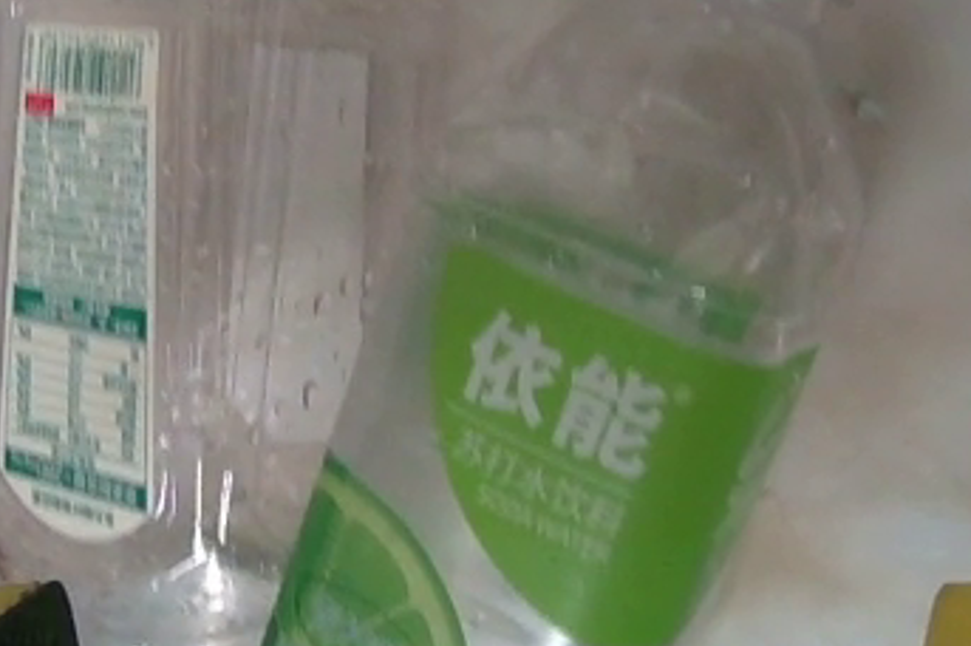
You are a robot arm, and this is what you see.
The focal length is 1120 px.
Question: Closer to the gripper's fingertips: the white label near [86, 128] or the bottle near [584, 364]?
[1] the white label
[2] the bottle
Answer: [2]

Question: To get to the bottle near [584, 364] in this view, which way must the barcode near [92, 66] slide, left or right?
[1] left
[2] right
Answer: [2]

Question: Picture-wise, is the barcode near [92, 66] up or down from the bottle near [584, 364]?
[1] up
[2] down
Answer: [1]

